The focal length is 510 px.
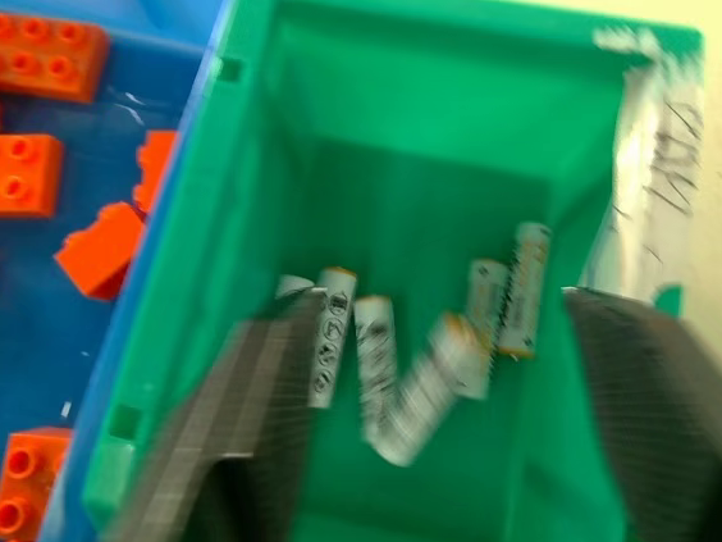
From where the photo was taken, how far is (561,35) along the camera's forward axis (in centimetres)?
12.9

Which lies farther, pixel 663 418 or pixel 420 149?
pixel 420 149

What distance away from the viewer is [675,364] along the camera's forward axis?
0.067m

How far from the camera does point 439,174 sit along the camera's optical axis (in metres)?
0.203

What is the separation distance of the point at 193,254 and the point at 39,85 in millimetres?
151

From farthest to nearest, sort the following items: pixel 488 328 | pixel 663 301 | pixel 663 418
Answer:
1. pixel 488 328
2. pixel 663 301
3. pixel 663 418

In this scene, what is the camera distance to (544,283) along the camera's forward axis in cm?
18.8

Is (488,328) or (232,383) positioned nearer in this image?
(232,383)

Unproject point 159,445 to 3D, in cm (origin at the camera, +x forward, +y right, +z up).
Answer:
(6.1, -2.4, -2.1)

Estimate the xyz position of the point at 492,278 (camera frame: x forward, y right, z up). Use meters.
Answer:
(0.188, 0.049, -0.003)

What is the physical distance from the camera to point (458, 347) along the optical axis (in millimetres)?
178

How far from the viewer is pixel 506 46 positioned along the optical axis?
0.134m

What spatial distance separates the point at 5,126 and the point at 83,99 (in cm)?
3.5

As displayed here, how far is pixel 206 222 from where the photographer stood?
12.2 cm

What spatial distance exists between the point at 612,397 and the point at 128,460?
0.096m

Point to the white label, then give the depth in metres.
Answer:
[644,150], 0.125 metres

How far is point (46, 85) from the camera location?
210 mm
